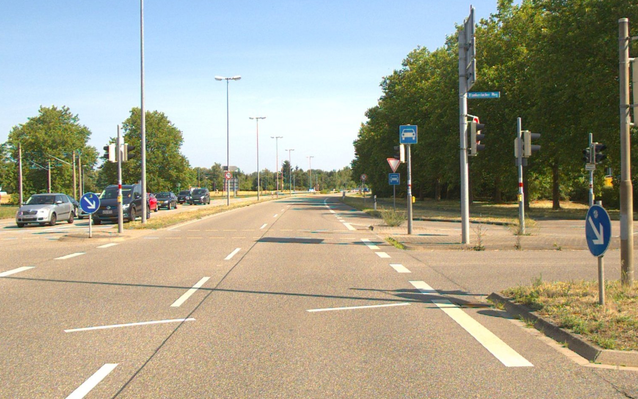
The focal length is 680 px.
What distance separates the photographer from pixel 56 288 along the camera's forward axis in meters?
10.7

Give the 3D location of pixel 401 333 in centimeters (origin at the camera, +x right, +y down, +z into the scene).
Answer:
(87, 135, 724)

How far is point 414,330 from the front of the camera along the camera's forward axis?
7487mm

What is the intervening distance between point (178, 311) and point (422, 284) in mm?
4197

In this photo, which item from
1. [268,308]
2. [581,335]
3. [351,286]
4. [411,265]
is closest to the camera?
[581,335]

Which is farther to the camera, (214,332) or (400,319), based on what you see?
(400,319)

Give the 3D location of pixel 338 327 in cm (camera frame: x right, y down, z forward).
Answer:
(22, 134, 757)

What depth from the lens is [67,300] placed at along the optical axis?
936 cm

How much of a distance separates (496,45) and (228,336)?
147 ft

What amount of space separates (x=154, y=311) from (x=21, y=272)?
516 centimetres

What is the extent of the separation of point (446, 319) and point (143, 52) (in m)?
22.2

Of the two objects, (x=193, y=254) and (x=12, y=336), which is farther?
(x=193, y=254)

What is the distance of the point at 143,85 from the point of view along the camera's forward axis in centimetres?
2734

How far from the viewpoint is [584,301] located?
828 cm

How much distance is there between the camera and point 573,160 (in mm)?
40525

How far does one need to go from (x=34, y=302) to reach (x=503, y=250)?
37.2ft

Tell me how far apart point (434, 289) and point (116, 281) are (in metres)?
5.22

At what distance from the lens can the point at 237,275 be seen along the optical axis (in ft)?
39.8

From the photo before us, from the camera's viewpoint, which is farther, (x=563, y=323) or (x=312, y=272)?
(x=312, y=272)

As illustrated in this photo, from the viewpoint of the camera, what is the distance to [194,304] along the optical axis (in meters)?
9.13

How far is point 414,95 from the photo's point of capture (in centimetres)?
6669

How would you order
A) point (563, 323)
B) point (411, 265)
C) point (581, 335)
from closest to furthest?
1. point (581, 335)
2. point (563, 323)
3. point (411, 265)

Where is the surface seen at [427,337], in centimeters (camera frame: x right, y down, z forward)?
(112, 135, 705)
